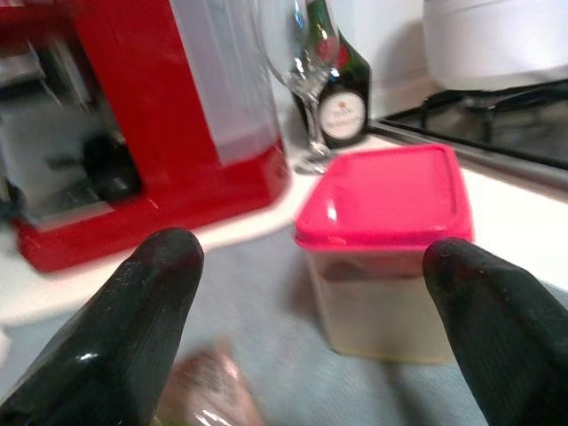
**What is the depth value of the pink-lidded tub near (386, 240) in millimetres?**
Depth: 122 millimetres.

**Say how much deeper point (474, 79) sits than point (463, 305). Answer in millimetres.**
293 millimetres more distance.

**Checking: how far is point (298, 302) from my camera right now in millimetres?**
Its depth is about 197 millimetres.

